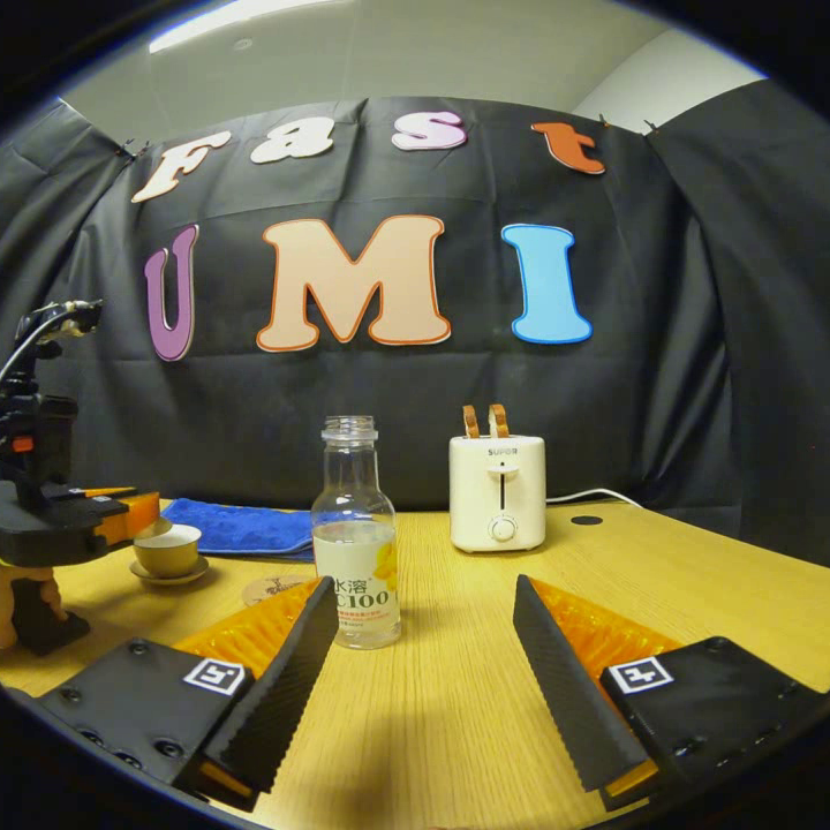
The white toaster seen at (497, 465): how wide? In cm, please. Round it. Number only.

13

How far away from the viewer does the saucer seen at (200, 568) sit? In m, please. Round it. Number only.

0.34

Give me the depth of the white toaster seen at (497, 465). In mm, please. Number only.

477

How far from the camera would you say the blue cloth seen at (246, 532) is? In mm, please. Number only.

475

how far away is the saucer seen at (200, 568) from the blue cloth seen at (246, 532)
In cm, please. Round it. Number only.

14

